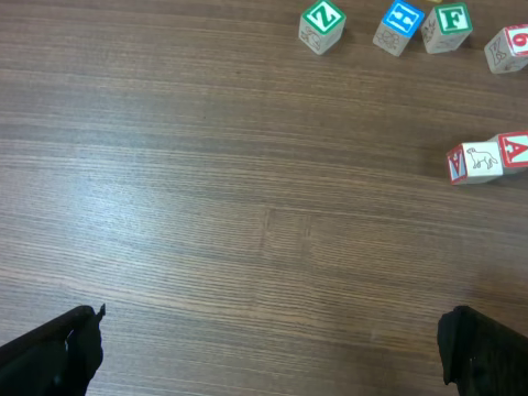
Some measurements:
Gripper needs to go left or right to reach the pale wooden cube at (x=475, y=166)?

Right

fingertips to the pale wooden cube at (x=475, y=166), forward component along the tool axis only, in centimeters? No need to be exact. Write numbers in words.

Twenty centimetres

